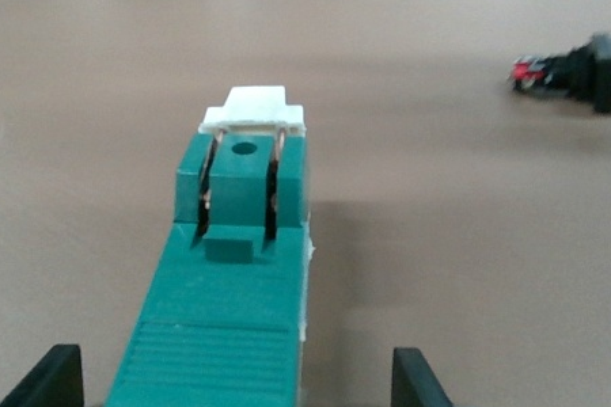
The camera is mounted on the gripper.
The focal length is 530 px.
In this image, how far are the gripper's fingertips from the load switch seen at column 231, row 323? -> 3.9 cm
